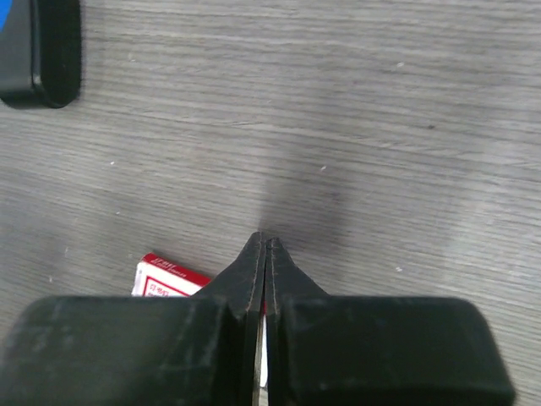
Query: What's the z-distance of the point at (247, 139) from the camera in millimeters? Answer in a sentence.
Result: The point at (247, 139) sits 147 millimeters from the camera.
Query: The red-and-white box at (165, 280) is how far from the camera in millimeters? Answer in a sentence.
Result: The distance between the lens and the red-and-white box at (165, 280) is 157 millimeters.
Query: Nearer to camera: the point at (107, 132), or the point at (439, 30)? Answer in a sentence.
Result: Of the point at (107, 132) and the point at (439, 30), the camera is closer to the point at (439, 30).
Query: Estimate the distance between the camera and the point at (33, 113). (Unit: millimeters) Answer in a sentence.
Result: Relative to the camera, the point at (33, 113) sits at a depth of 176 millimeters.
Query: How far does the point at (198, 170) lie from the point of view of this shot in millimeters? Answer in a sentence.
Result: Looking through the camera, the point at (198, 170) is about 156 millimeters away.
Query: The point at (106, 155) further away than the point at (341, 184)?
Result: Yes
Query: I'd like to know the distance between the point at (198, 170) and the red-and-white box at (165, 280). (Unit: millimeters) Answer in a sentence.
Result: As the crow flies, the point at (198, 170) to the red-and-white box at (165, 280) is 55 millimeters.
